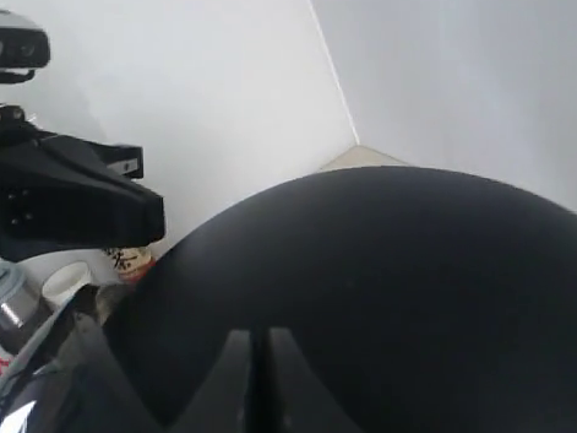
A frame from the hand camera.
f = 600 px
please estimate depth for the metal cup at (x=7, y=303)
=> 999 millimeters
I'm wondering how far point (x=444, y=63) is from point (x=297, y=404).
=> 714 millimeters
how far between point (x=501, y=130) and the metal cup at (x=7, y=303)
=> 809 millimeters
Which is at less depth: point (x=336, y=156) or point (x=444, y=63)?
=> point (x=444, y=63)
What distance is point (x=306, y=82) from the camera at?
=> 1023 millimeters
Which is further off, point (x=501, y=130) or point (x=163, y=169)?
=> point (x=163, y=169)
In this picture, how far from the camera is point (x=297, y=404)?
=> 88 millimeters
